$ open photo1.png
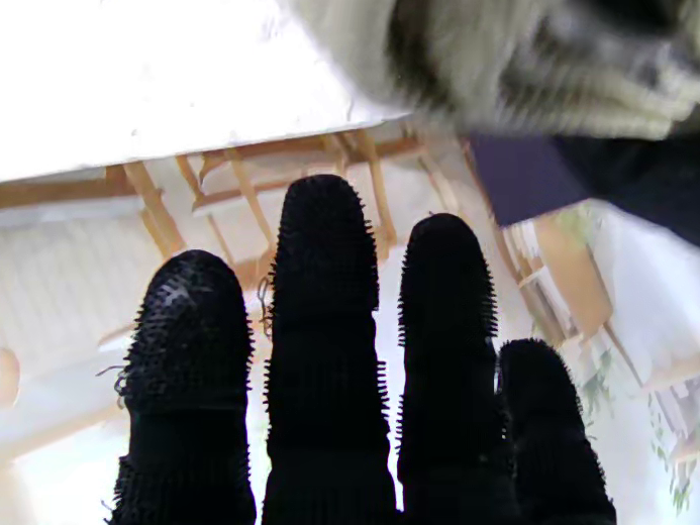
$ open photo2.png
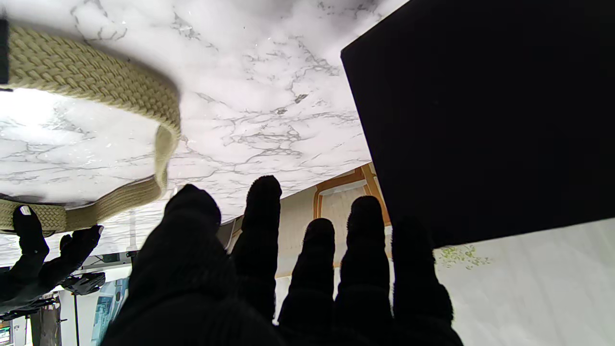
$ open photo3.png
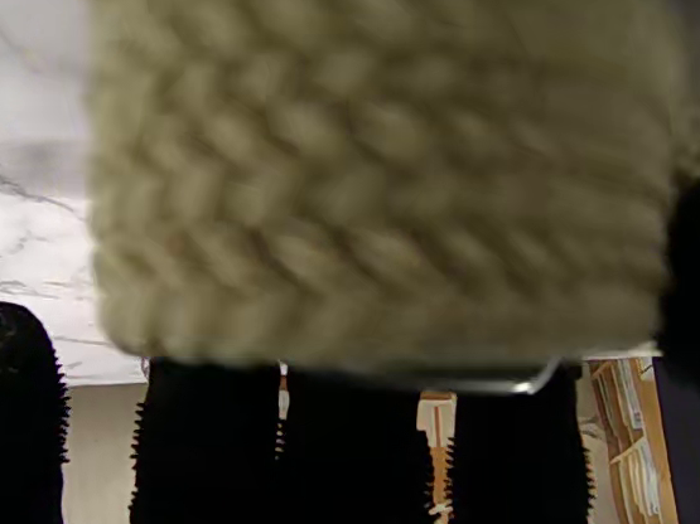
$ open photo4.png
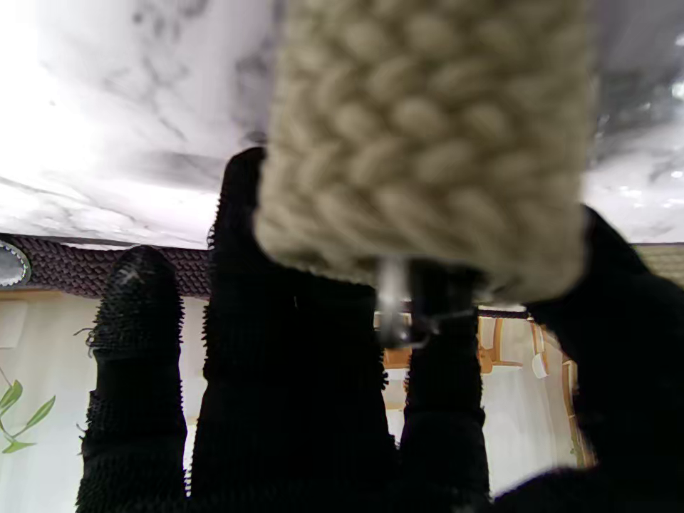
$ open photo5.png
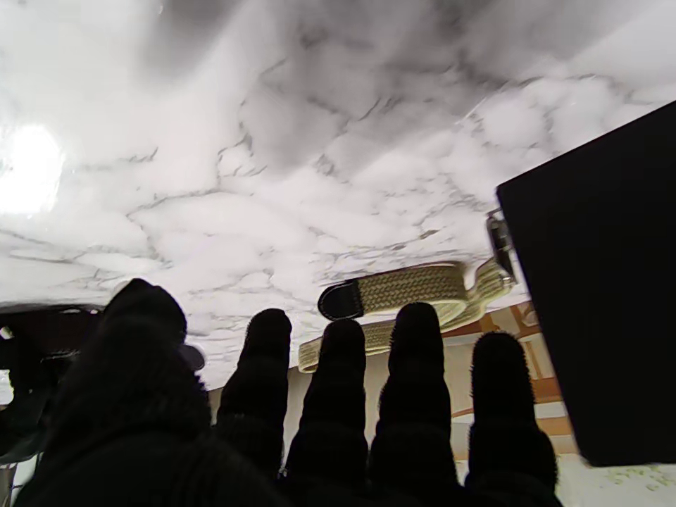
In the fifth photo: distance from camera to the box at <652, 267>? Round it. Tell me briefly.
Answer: Looks like 17 centimeters.
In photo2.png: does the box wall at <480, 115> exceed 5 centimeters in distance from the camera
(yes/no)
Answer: Yes
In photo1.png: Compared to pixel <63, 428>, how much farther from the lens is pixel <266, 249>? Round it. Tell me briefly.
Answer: Roughly 14 centimeters.
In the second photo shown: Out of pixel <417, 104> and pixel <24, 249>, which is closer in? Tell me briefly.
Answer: Pixel <417, 104>, it seems.
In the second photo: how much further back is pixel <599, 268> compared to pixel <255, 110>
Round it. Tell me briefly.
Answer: Roughly 14 centimeters.
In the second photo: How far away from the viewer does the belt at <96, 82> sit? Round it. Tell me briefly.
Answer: Looks like 14 centimeters.
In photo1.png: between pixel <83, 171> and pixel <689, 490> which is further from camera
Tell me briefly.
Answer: That would be pixel <689, 490>.
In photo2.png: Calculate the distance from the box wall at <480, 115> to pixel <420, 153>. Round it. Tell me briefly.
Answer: Roughly 3 centimeters.
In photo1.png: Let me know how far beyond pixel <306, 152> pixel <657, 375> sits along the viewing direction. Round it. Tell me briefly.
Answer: By about 27 centimeters.
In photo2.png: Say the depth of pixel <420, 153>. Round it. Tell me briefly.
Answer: The depth is 15 centimeters.
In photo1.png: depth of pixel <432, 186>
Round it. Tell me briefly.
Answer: I'd estimate 76 centimeters.
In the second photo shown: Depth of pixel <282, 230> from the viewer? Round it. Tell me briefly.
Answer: Approximately 71 centimeters.
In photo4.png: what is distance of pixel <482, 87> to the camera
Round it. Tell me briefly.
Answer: Looks like 5 centimeters.
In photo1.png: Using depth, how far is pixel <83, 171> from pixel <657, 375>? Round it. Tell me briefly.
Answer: My estimate is 93 centimeters.
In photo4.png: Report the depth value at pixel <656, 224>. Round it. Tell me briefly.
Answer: 15 centimeters, roughly.
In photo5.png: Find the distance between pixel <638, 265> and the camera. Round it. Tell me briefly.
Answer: 17 centimeters, roughly.
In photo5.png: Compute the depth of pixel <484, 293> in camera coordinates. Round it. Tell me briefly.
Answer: About 34 centimeters from the camera.
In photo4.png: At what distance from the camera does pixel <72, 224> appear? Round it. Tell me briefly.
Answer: It's about 17 centimeters away.
